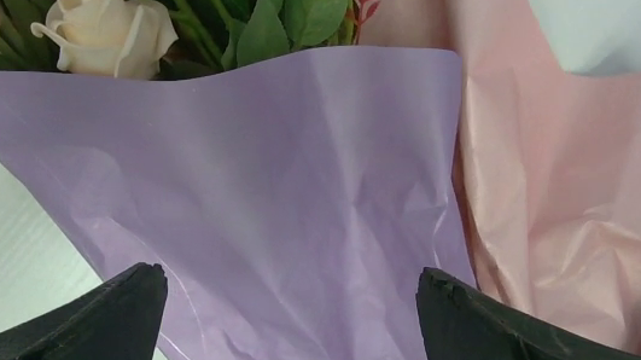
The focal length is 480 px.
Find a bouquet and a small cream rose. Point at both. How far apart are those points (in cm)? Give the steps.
Bouquet: pixel (120, 4), depth: about 17.3 cm
Small cream rose: pixel (106, 34), depth: about 17.2 cm
Difference in the image plane: about 1.2 cm
Depth difference = 17.3 - 17.2 = 0.1 cm
Straight-line distance = sqrt(difference in the image plane^2 + depth difference^2) = sqrt(1.2^2 + 0.1^2) = 1.2 cm
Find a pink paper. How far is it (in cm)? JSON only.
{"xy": [572, 160], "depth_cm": 29.8}
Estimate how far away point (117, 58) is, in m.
0.172
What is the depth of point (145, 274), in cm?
13.6
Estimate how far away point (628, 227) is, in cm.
31.2
